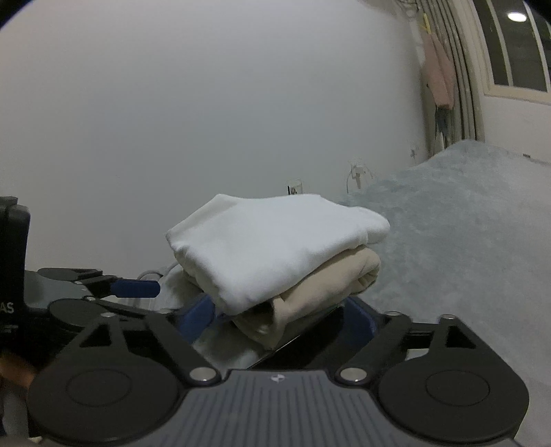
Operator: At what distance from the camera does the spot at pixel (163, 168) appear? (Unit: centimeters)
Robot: 95.1 cm
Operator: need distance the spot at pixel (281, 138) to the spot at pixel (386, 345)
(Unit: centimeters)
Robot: 129.1 cm
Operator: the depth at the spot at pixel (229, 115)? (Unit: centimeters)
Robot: 104.7 cm
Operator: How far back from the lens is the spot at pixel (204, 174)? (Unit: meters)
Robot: 1.066 m
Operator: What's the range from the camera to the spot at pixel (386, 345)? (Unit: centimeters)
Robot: 7.0 cm
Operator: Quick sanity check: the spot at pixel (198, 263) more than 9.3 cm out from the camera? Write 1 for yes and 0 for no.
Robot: 1
